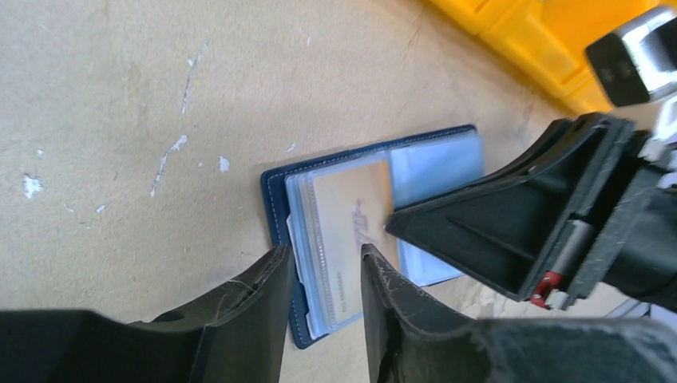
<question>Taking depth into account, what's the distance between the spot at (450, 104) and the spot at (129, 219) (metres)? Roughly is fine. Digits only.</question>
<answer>0.22</answer>
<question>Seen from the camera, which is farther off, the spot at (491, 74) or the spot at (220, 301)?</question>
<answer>spot at (491, 74)</answer>
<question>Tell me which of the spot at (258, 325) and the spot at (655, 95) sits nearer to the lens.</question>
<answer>spot at (258, 325)</answer>
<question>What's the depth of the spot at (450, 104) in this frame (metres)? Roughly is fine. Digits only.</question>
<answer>0.25</answer>
